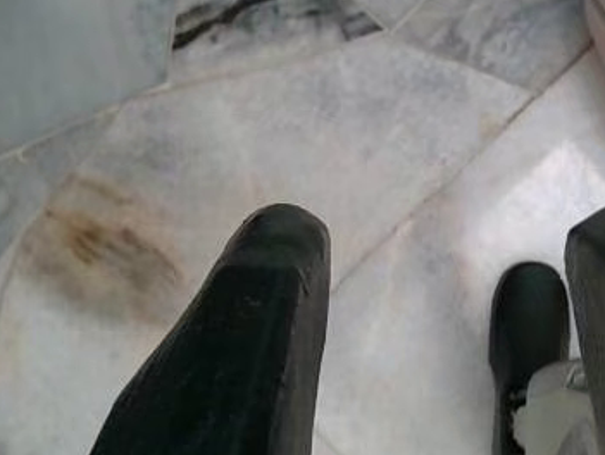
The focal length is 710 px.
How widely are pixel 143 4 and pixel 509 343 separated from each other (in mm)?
472

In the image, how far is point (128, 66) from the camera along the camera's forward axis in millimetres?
695

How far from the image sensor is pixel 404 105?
0.64 m

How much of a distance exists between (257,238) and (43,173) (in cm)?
67.1

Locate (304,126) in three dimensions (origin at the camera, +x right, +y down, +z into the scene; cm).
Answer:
(0.3, -9.6, 65.6)

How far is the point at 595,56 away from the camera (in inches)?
23.89

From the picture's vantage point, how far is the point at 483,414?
0.62 meters

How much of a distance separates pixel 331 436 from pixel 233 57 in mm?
368

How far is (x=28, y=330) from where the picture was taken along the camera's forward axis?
0.71 meters

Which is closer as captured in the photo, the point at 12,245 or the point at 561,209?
the point at 561,209

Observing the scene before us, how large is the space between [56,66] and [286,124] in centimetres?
23.9

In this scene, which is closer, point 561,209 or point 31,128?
point 561,209

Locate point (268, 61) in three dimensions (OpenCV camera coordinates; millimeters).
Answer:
(-32, -160, 667)

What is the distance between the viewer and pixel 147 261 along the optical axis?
0.69 m

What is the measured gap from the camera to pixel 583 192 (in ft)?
1.98

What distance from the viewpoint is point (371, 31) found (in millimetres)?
648

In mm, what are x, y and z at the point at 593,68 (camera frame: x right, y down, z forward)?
(269, -148, 607)

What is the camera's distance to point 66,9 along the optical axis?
0.71 m

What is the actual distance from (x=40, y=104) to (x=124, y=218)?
14.2 centimetres

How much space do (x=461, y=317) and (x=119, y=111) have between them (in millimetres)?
380
